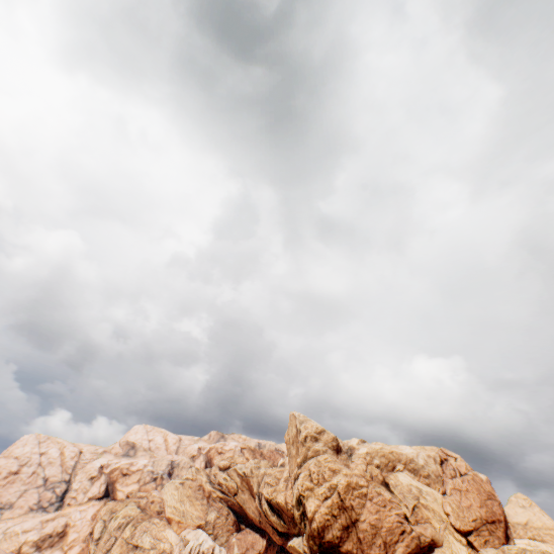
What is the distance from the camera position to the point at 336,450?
234ft

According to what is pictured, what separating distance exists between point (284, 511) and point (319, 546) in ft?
66.5

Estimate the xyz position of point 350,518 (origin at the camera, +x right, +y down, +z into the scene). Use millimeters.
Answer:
(13034, 44919, 56119)

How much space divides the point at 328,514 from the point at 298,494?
307 inches

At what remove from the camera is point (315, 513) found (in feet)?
188

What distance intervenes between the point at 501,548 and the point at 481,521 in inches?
476

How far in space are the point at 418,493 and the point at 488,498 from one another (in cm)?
1353

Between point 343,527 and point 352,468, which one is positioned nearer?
point 343,527

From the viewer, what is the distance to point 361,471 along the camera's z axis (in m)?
65.6

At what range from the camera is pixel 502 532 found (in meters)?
59.9

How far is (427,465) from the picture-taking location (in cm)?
7376

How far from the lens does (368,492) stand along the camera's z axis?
5920 cm

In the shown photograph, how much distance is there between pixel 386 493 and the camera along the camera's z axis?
5977cm

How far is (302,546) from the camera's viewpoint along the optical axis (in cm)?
7133

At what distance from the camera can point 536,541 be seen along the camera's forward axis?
65.9 m

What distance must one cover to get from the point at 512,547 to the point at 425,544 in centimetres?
1328

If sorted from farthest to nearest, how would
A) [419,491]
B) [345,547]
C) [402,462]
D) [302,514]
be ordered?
[402,462]
[419,491]
[302,514]
[345,547]

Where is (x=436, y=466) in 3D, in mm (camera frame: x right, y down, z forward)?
(37580, 47329, 75197)

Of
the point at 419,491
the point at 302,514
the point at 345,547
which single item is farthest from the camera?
the point at 419,491

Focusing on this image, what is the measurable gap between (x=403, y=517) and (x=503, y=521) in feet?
70.7

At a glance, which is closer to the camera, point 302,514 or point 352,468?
point 302,514

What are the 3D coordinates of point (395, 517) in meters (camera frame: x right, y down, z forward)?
(21.18, 44.79, 56.32)

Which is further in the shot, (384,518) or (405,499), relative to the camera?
(405,499)
